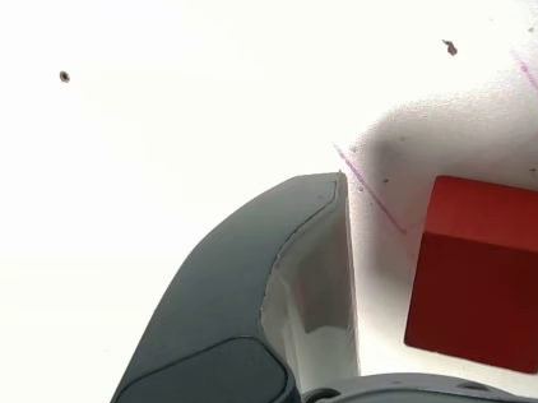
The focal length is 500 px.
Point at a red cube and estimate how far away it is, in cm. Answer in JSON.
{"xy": [492, 276], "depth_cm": 13.1}
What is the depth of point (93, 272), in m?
0.23
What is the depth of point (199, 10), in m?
0.16
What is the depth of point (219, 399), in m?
0.07
